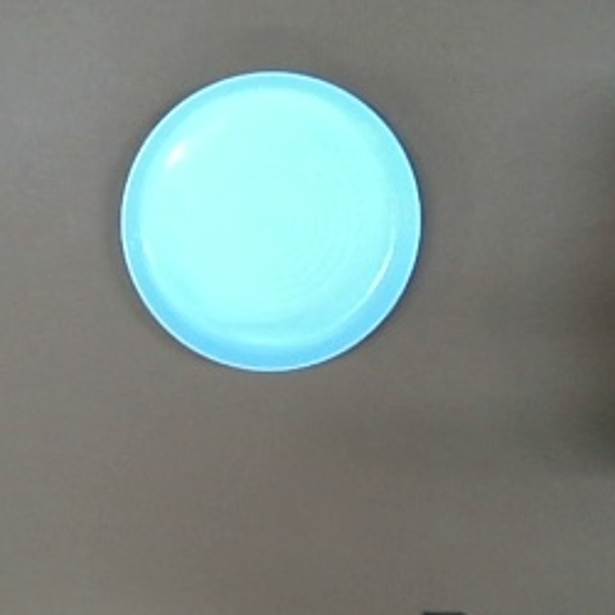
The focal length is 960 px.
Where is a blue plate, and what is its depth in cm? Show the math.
Position in the image: (271, 222)
Edges: (121, 222), (421, 222)
Size in the image = 421 - 121 = 300 px
Actual size ≈ 18.7 cm
Depth = focal length · actual size / size in the image = 960 · 18.7 / 300 = 59.8 cm
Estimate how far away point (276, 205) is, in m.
0.601
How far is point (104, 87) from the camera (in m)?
0.603
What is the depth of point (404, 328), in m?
0.615
